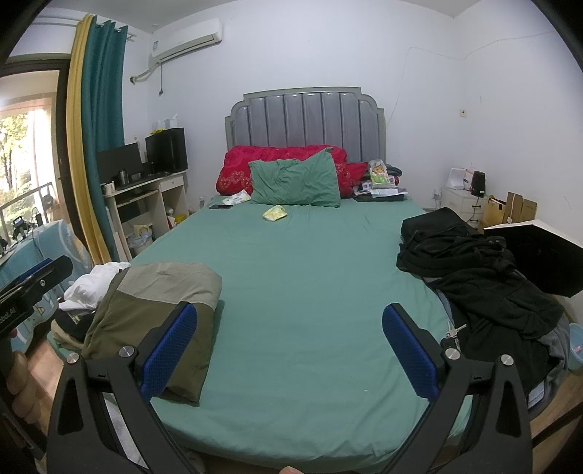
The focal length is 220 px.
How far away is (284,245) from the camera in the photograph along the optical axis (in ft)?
2.77

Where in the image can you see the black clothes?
(484, 277)

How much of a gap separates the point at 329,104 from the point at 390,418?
6.535 ft

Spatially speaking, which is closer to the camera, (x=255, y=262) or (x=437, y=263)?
(x=437, y=263)

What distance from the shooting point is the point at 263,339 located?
0.44 m

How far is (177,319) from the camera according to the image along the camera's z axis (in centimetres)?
9.2

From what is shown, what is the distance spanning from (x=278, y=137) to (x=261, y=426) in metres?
1.93

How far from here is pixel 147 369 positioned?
0.06 meters

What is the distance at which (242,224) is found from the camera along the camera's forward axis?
1.09 m

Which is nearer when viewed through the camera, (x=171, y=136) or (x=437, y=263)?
(x=437, y=263)

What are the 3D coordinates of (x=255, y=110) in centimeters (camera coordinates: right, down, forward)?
(-29.0, -114.9, 168.0)

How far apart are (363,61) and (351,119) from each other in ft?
2.02

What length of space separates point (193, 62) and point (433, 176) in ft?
8.62

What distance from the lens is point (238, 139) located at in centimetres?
180.5

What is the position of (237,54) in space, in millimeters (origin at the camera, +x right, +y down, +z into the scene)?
(-476, -1722, 1461)

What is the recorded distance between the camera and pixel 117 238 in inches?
51.51

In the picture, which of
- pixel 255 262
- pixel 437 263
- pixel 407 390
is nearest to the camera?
pixel 407 390

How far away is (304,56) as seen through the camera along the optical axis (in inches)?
56.94
